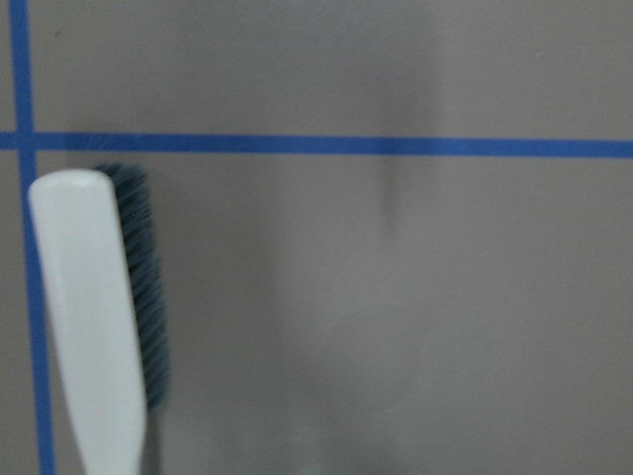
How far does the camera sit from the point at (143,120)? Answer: around 25.7 cm
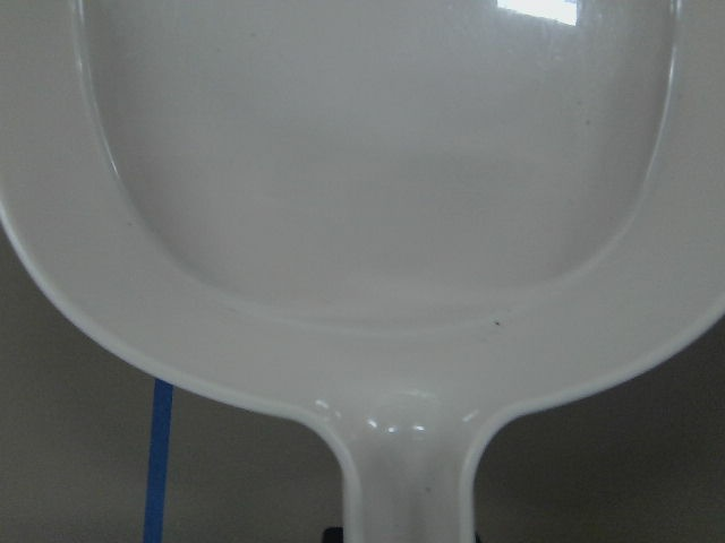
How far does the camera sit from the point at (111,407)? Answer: around 28.0 cm
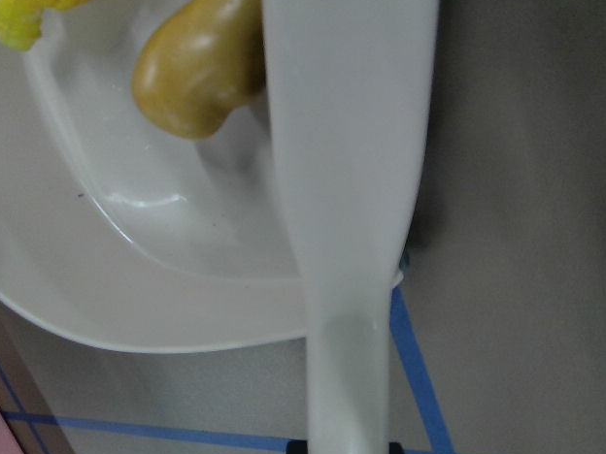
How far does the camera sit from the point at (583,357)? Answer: around 15.7 cm
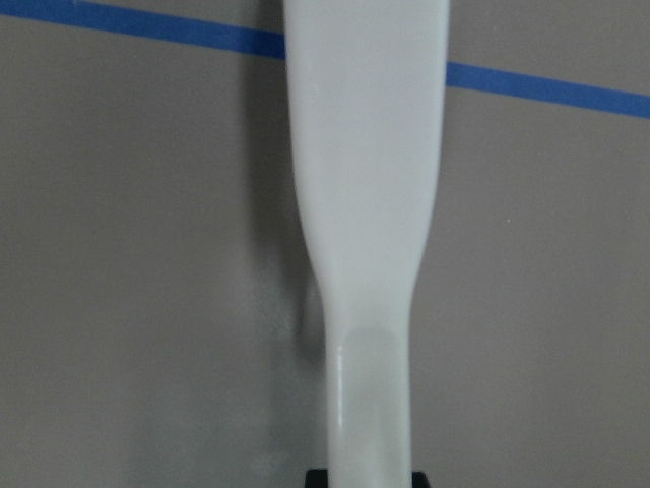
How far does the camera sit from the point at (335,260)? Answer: around 14.0 cm
